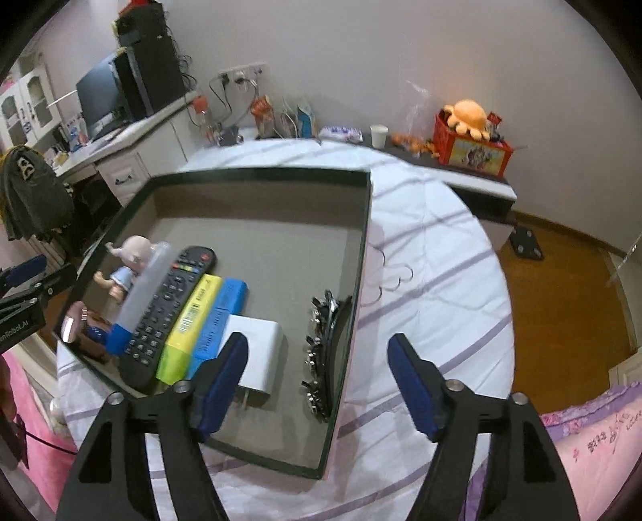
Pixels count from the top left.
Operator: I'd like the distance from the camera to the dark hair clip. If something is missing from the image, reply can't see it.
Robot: around 0.173 meters
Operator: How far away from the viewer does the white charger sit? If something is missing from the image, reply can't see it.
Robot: around 0.167 meters
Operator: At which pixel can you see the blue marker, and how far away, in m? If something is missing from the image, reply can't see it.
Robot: (219, 321), 0.188 meters
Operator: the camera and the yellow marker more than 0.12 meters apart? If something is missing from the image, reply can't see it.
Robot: yes
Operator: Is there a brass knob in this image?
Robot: no
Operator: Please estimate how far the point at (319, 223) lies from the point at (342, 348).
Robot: around 0.133 meters
